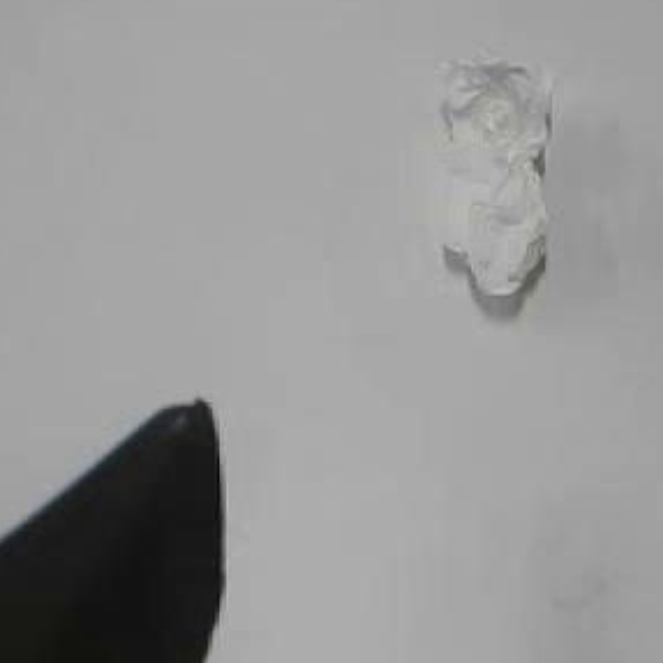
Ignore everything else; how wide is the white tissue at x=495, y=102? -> 3.3 cm
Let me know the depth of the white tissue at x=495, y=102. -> 42.8 cm
